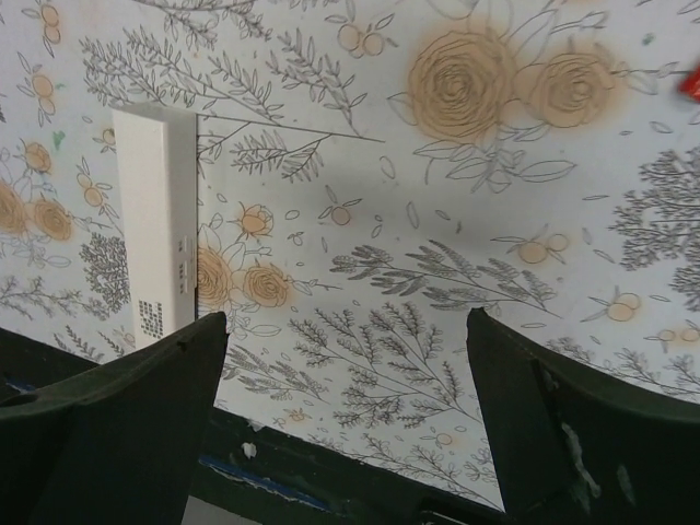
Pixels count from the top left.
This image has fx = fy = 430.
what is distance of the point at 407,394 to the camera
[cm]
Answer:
24.7
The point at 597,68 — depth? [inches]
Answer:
6.0
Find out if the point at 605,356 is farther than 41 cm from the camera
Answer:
No
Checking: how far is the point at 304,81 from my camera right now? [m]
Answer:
0.184
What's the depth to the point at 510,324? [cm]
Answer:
20.9
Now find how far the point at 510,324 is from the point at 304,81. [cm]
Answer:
14.7
